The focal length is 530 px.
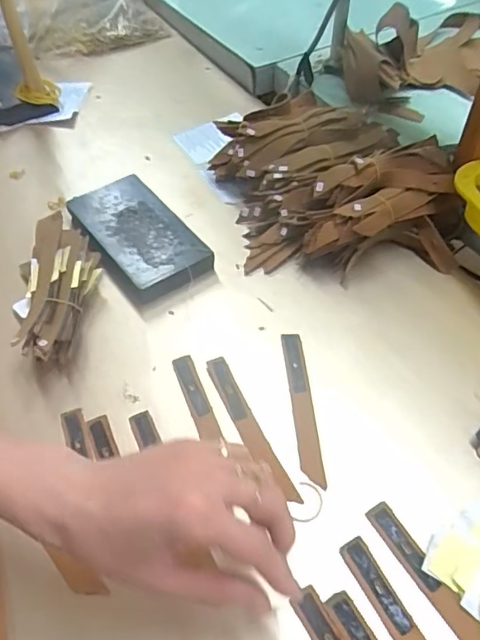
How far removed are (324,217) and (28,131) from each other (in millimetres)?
407

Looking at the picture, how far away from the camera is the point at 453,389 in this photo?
0.411 metres

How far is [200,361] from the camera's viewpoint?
1.413 feet

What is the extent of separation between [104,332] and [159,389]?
0.077 meters

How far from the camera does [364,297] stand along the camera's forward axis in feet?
1.537

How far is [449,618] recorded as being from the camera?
0.315 metres

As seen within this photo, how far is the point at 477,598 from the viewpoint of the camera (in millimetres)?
315

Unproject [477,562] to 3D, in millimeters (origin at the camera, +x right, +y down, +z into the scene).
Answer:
(143, 146, 322)

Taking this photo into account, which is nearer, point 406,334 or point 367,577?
point 367,577

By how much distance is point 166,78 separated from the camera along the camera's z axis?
711mm

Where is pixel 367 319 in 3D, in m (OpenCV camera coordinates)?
(0.109, 0.000, 0.454)

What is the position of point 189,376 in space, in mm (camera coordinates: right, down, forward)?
(-41, 45, 422)

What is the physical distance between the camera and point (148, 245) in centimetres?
48.6

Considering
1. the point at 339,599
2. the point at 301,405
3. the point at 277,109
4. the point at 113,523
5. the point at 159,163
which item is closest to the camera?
the point at 113,523

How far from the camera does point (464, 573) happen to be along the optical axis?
0.322m

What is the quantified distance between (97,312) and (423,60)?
0.486m

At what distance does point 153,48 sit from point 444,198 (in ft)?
1.638

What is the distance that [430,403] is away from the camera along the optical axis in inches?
15.90

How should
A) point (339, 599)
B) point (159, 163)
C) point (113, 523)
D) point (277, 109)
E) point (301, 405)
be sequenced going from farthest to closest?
point (159, 163) → point (277, 109) → point (301, 405) → point (339, 599) → point (113, 523)

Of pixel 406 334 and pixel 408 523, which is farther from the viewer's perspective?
pixel 406 334

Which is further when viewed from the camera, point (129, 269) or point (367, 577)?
point (129, 269)

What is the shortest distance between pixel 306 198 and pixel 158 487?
1.018ft
